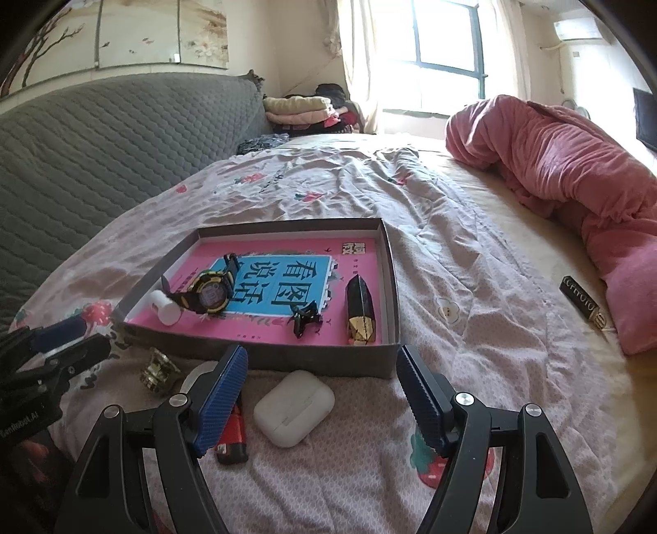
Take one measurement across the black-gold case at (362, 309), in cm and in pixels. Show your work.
True size ≈ 2.2 cm
Edges: (347, 310), (373, 309)
Size in pixels = √((373 - 347)² + (310 - 309)²) = 26 px
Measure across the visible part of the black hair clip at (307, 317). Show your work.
True size ≈ 2.4 cm
Edges: (294, 321), (320, 314)
Size in pixels = √((320 - 294)² + (321 - 314)²) = 27 px
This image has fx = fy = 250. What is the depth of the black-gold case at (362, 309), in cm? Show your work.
Distance = focal length · true size / size in pixels = 250 · 2.2 / 26 = 21.2 cm
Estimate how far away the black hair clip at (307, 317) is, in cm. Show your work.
Distance = focal length · true size / size in pixels = 250 · 2.4 / 27 = 22.2 cm
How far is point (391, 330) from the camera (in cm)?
19.7
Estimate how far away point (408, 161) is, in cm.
62.2
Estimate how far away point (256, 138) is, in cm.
135.9
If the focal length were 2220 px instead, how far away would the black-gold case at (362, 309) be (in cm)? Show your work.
Distance = focal length · true size / size in pixels = 2220 · 2.2 / 26 = 187.8 cm
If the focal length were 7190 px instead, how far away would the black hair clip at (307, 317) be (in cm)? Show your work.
Distance = focal length · true size / size in pixels = 7190 · 2.4 / 27 = 639.1 cm
